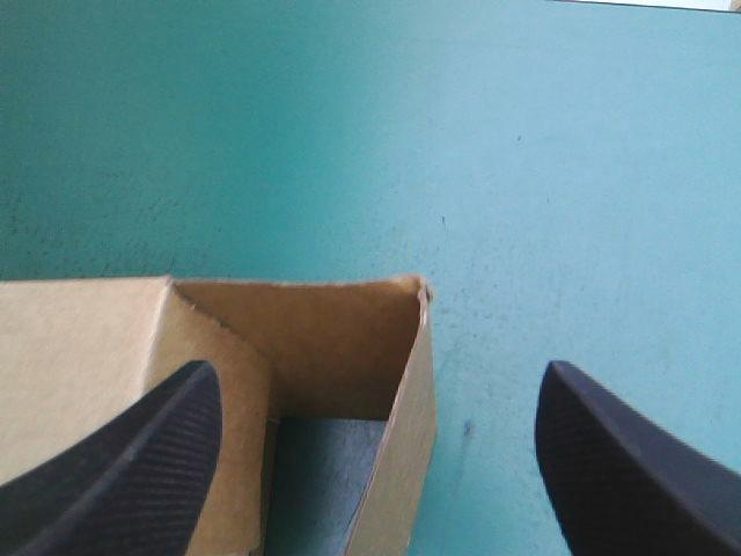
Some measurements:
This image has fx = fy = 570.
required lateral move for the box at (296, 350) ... Left.
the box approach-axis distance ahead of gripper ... 15.2 centimeters.
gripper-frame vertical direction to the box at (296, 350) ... Down.
